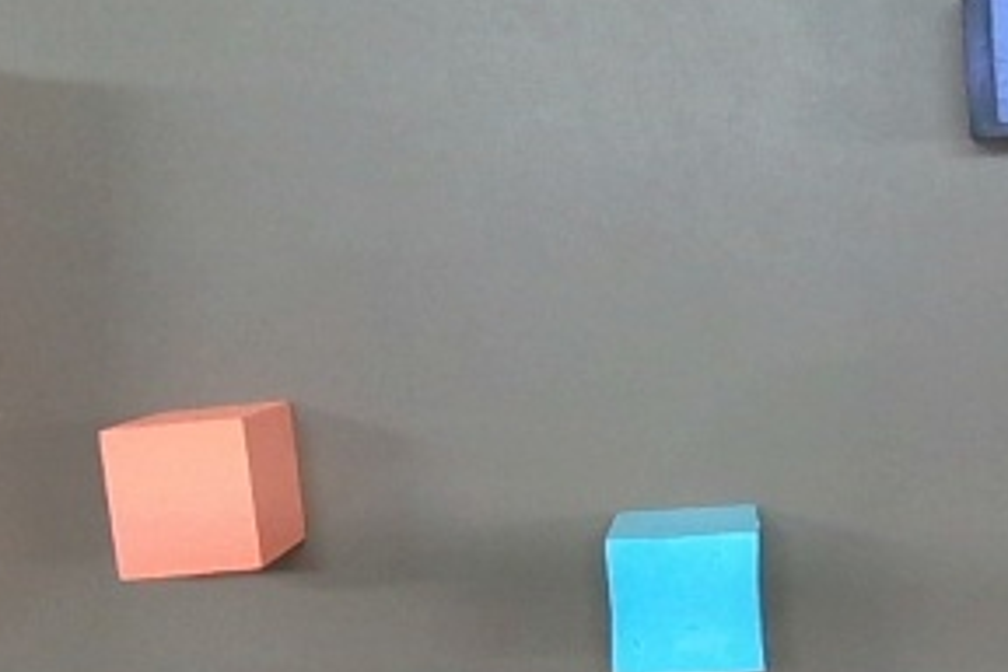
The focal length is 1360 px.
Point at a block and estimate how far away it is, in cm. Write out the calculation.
Position in the image: (691, 561)
Endpoints: (611, 594), (761, 590)
Span in pixels = √((761 - 611)² + (594 - 590)²) = 150 px
Physical span ≈ 5.9 cm
Distance from the camera = focal length · physical span / span in pixels = 1360 · 5.9 / 150 = 53.5 cm
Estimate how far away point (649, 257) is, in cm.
58.4
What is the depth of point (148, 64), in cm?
57.9
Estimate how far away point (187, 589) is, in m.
0.614
